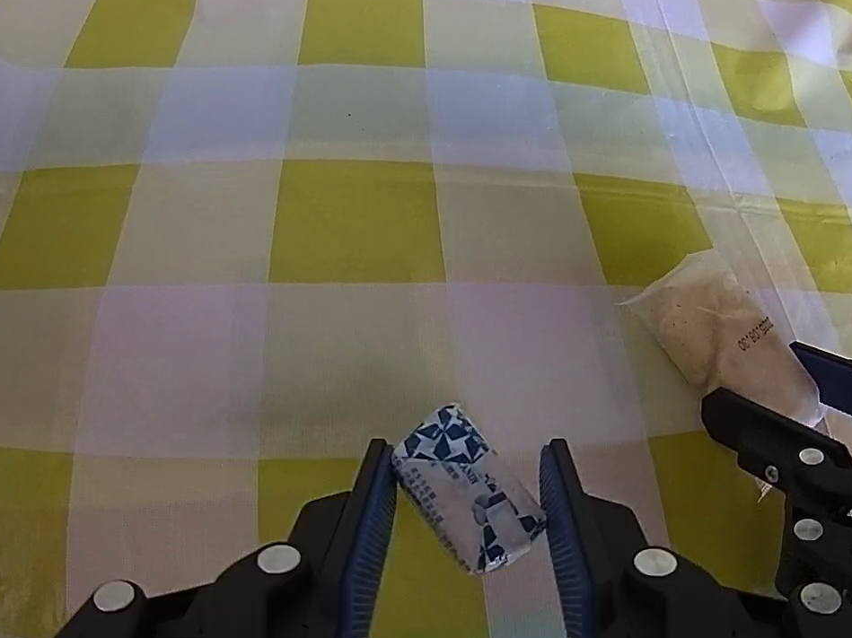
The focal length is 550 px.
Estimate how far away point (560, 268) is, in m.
0.19
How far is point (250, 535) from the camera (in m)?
0.12
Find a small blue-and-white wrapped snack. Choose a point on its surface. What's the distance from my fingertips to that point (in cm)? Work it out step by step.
Where the fingertips would meet: at (467, 465), depth ≈ 13.1 cm
Small blue-and-white wrapped snack: at (471, 503), depth ≈ 11.2 cm
Ahead = object depth - fingertip depth = 11.2 - 13.1 = -1.9 cm
Right of the fingertips ≈ 0.1 cm
Down from the fingertips ≈ 0.4 cm
Distance = √(ahead² + right² + down²) = √((-1.9)² + 0.1² + 0.4²) = 1.9 cm
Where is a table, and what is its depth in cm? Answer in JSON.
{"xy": [286, 83], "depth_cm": 20.5}
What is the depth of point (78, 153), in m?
0.17
